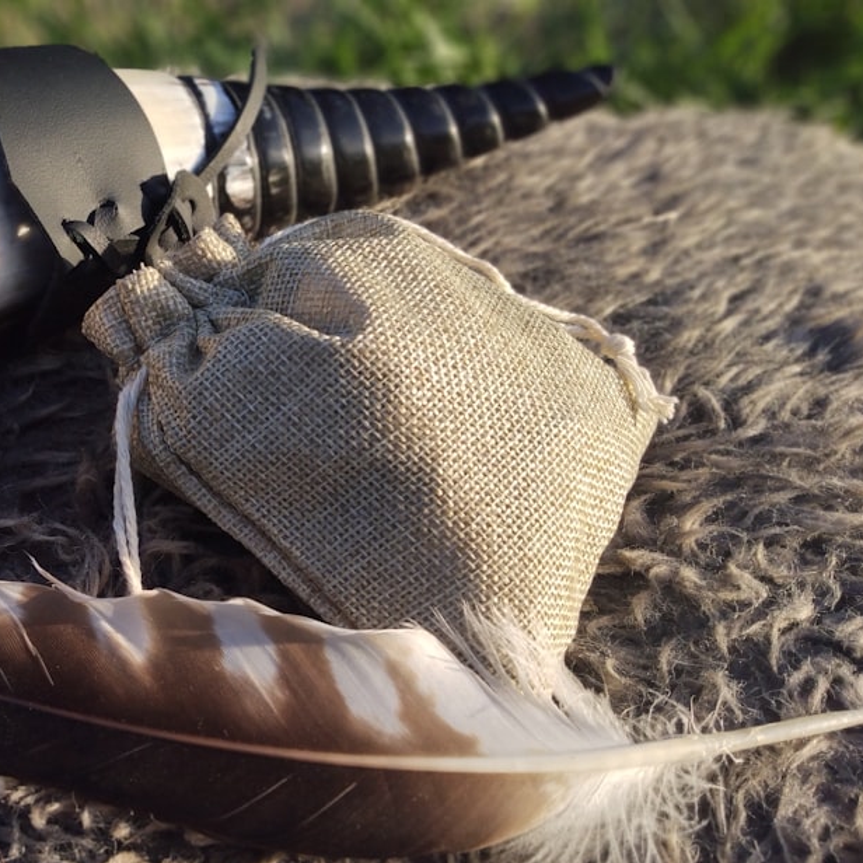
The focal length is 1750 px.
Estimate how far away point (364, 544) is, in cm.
33.2
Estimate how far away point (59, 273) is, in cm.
36.9
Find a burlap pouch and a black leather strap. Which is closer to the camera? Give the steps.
Burlap pouch: at (383, 418), depth ≈ 33.2 cm
Black leather strap: at (69, 154), depth ≈ 36.5 cm
Comparison: 33.2 < 36.5
Closer: burlap pouch
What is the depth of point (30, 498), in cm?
36.6
